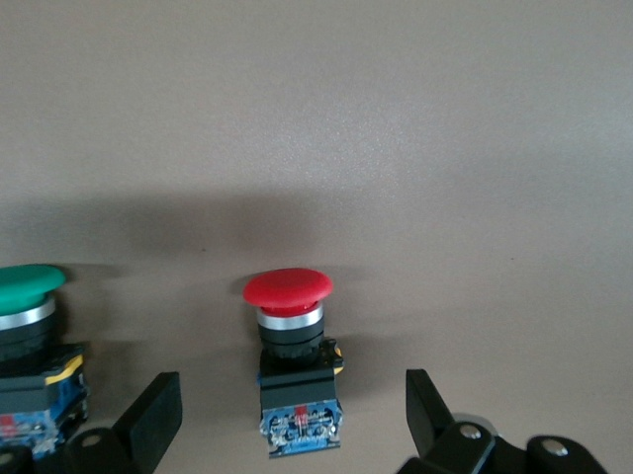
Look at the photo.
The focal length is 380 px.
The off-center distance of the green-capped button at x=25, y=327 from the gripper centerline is 10.9 centimeters to the left.
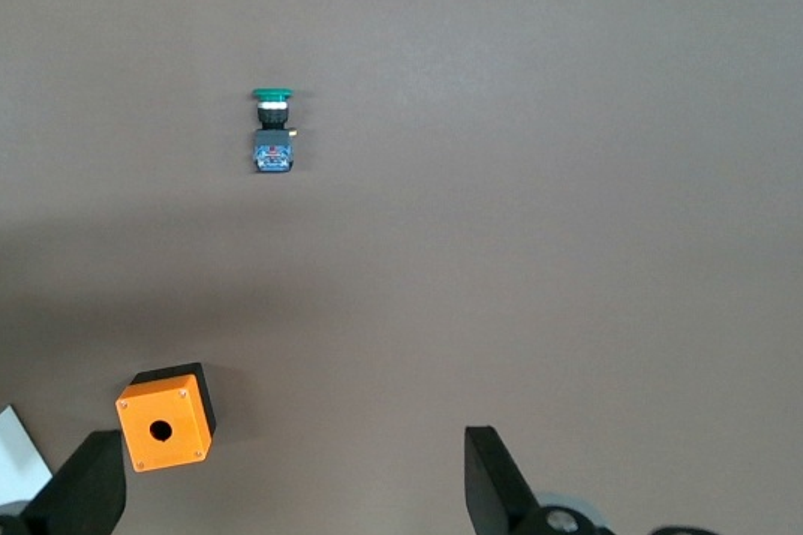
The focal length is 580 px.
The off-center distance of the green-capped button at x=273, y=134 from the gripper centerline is 4.2 centimeters to the left.
